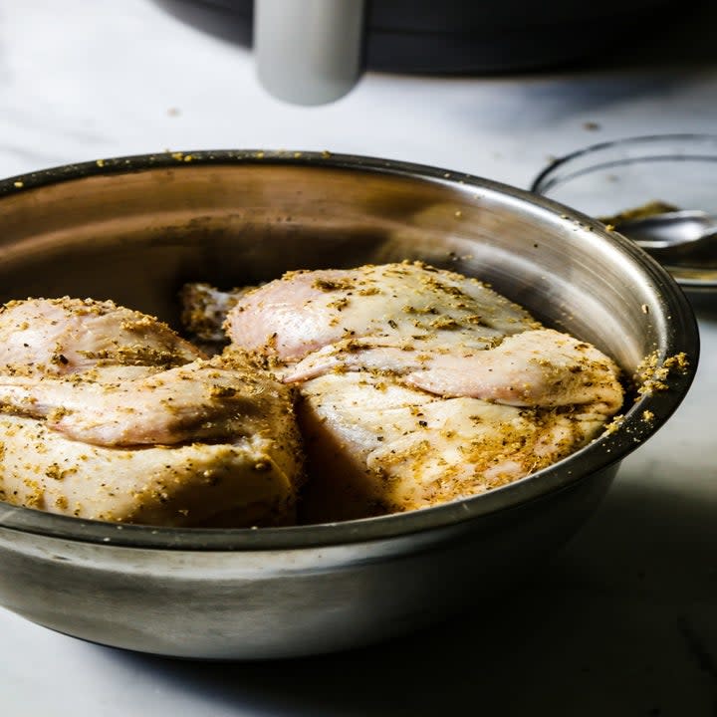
the chicken half @ <419, 385> depth: 68.0 cm
